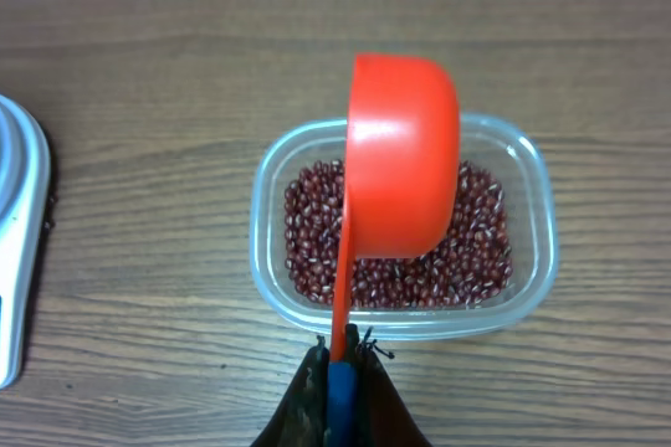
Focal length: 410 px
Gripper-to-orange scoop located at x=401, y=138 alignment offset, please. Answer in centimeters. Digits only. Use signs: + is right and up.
[+1.2, +4.8]
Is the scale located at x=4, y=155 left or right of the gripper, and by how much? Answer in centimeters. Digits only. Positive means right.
-24.4
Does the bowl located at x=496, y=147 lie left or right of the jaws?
right
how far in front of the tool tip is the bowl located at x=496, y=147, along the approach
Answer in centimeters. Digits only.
15.5
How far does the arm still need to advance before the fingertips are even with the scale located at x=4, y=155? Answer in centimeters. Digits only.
19.9
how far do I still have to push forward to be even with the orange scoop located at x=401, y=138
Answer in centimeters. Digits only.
2.7
